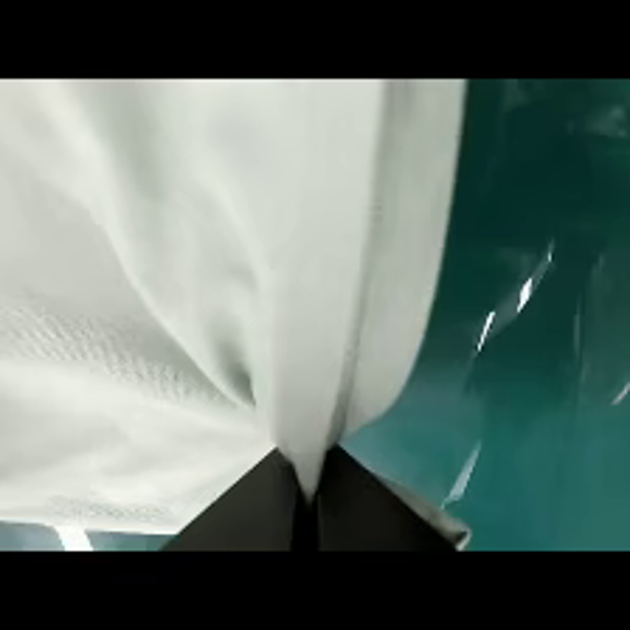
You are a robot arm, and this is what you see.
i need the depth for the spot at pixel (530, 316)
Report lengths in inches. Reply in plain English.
The distance between the camera and the spot at pixel (530, 316) comes out to 7.8 inches.
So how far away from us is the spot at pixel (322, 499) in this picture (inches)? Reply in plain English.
Looking through the camera, the spot at pixel (322, 499) is about 5.0 inches away.
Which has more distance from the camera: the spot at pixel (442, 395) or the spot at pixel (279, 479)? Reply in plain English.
When the spot at pixel (279, 479) and the spot at pixel (442, 395) are compared by camera distance, the farther is the spot at pixel (442, 395).
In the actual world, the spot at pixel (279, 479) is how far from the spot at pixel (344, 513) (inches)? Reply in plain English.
The spot at pixel (279, 479) and the spot at pixel (344, 513) sit about 0.8 inches from each other.
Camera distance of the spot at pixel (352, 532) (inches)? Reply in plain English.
The spot at pixel (352, 532) appears at a camera distance of 4.3 inches.
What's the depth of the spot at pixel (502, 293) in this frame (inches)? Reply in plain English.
The range from the camera to the spot at pixel (502, 293) is 7.8 inches.
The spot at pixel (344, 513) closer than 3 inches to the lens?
No
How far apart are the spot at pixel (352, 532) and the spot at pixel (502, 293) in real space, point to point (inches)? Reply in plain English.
The spot at pixel (352, 532) and the spot at pixel (502, 293) sit about 4.6 inches from each other.
